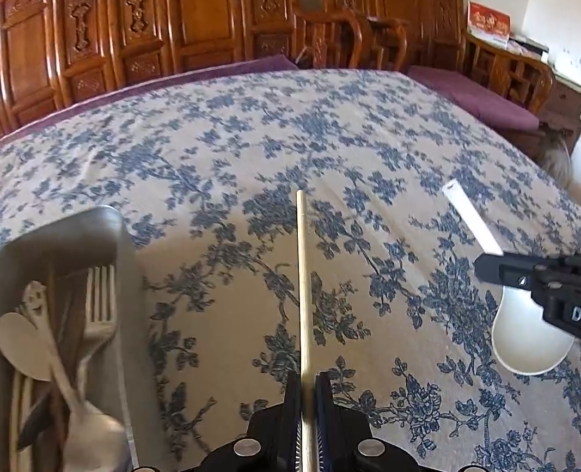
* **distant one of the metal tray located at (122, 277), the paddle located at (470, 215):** The paddle.
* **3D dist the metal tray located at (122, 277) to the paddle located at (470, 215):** 222 mm.
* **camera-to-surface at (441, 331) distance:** 201 mm.
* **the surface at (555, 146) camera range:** 1245 mm.
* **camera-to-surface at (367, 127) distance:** 431 mm.
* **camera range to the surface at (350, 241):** 263 mm.
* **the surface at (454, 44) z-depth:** 1268 mm.
